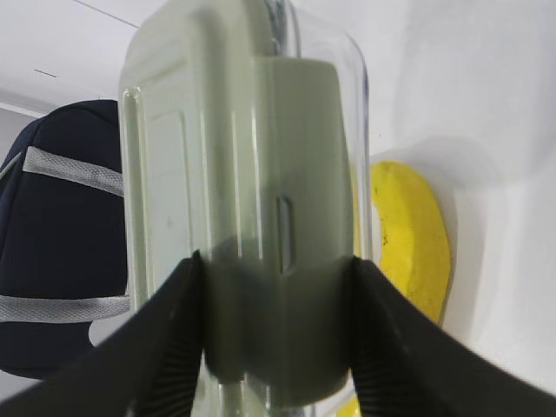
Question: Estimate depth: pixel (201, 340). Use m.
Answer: 0.102m.

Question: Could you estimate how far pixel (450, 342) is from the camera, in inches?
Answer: 3.0in.

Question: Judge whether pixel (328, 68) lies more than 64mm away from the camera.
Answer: Yes.

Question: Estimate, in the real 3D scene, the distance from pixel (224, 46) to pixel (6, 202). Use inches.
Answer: 11.1in.

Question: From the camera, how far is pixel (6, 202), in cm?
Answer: 31.7cm.

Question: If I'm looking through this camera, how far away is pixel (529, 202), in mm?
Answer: 234mm.

